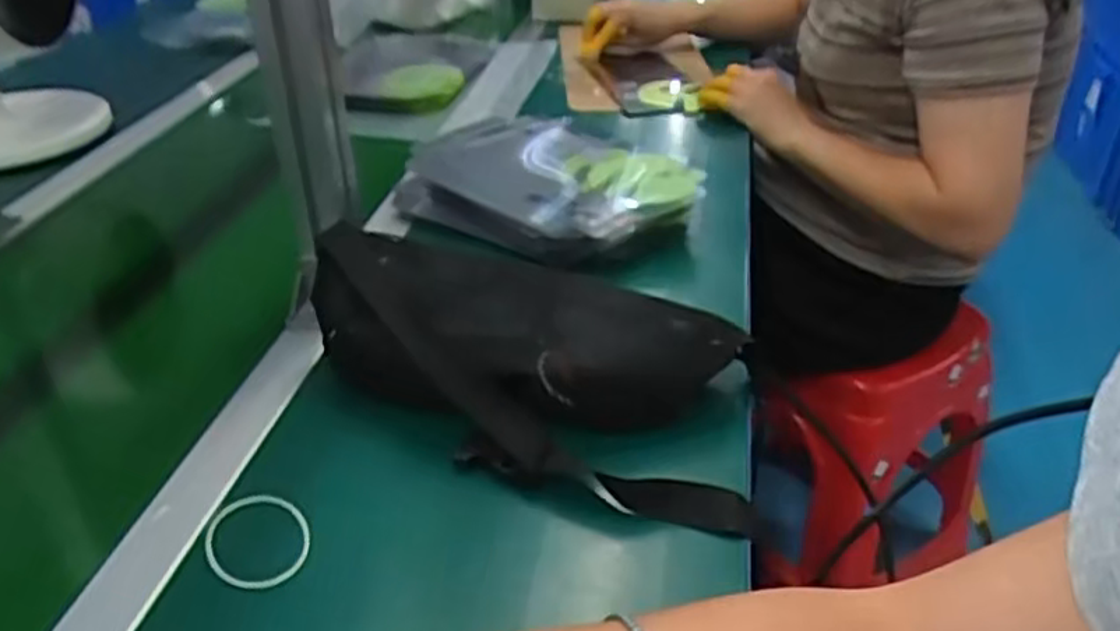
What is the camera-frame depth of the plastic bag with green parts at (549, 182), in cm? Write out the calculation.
Opposite edges: (421, 144), (664, 228)
Actual size across the line of sight ≈ 23.2 cm
Apparent size = √((664 − 421)² + (228 − 144)²) = 257 px
Focal length ≈ 870 px
Distance = focal length × actual size ÷ apparent size = 870 × 23.2 ÷ 257 = 78.5 cm
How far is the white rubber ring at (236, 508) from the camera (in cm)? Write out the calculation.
Opposite edges: (203, 543), (311, 543)
Actual size across the line of sight ≈ 5.9 cm
Apparent size = 311 − 203 = 108 px
Distance = focal length × actual size ÷ apparent size = 870 × 5.9 ÷ 108 = 47.5 cm
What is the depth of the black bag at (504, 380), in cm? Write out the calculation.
Opposite edges: (318, 238), (749, 535)
Actual size across the line of sight ≈ 33.5 cm
Apparent size = √((749 − 318)² + (535 − 238)²) = 523 px
Distance = focal length × actual size ÷ apparent size = 870 × 33.5 ÷ 523 = 55.7 cm
